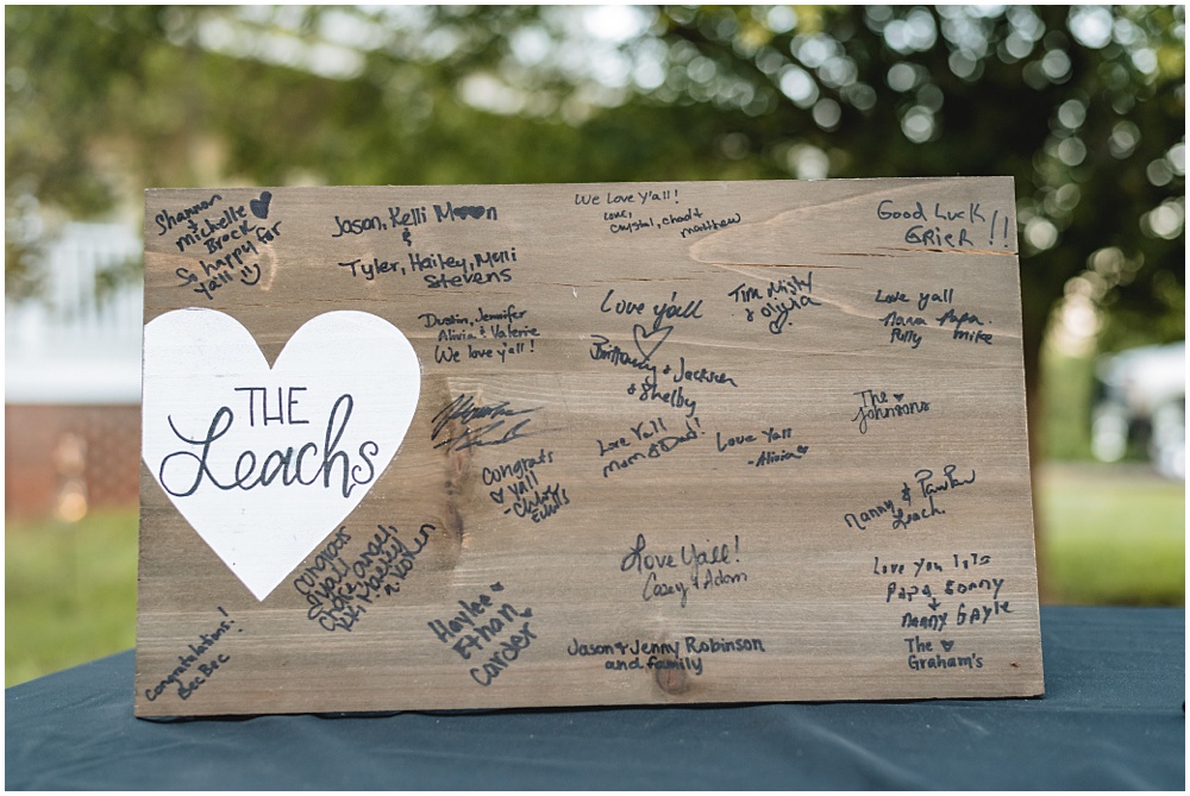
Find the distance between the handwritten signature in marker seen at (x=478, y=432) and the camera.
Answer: 1.29 m
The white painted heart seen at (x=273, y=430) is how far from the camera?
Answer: 1.29 m
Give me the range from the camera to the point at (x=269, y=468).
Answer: 1.28 m
